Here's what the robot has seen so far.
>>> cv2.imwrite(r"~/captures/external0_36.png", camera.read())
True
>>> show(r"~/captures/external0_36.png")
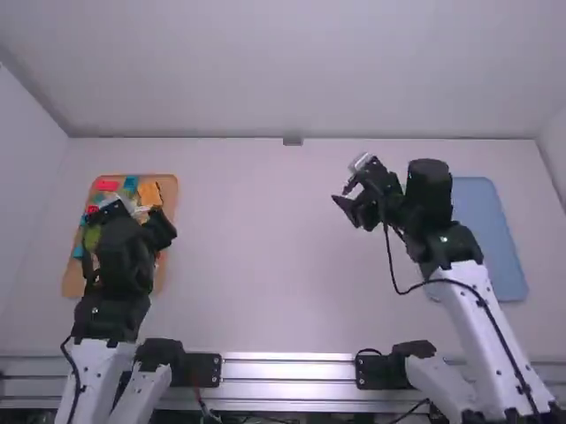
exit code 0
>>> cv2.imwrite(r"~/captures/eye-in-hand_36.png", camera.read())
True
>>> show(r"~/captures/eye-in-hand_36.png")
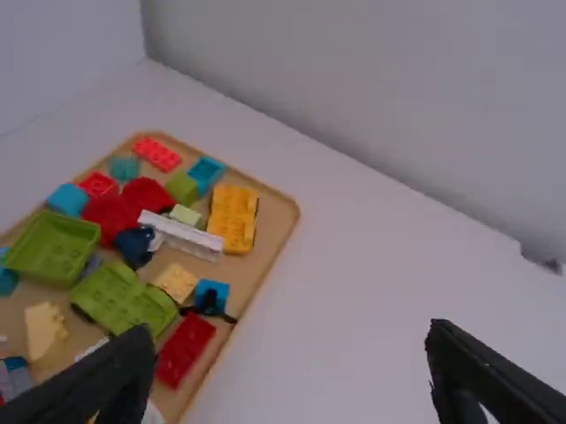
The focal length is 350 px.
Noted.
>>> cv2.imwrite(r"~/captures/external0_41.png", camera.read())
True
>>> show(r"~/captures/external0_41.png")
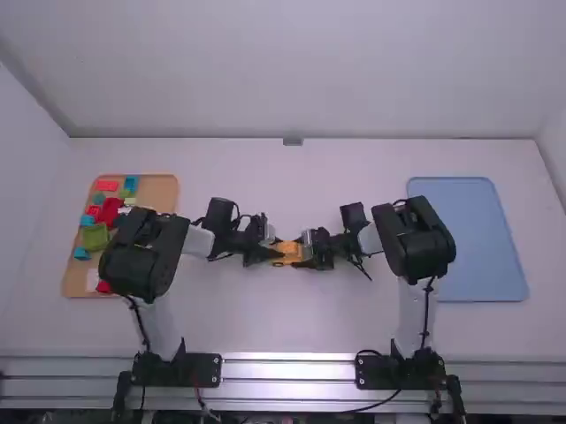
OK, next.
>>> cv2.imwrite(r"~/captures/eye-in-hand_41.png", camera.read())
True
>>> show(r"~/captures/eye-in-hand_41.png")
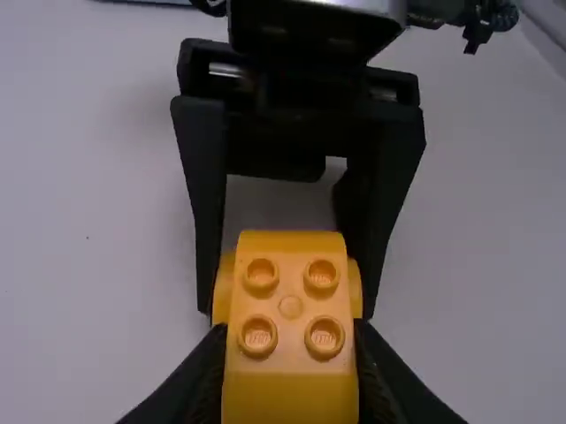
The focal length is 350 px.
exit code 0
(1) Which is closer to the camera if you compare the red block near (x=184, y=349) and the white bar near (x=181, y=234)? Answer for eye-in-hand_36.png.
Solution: It's the red block.
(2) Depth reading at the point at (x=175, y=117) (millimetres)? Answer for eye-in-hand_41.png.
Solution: The camera is 123 millimeters from the point at (x=175, y=117).
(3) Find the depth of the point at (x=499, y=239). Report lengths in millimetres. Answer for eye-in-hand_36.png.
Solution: The camera is 537 millimeters from the point at (x=499, y=239).
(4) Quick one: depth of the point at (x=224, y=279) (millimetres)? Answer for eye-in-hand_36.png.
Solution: The camera is 395 millimeters from the point at (x=224, y=279).
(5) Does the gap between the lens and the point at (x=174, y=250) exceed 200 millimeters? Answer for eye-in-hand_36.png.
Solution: Yes
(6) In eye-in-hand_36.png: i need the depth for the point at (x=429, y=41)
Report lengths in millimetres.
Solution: The depth is 437 millimeters.
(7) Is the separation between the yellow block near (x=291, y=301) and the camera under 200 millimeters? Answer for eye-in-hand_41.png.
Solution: Yes
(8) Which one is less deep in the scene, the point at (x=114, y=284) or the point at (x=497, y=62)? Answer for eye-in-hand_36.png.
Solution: It's the point at (x=114, y=284).
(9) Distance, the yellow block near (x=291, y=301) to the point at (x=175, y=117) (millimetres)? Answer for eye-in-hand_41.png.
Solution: Roughly 78 millimeters.
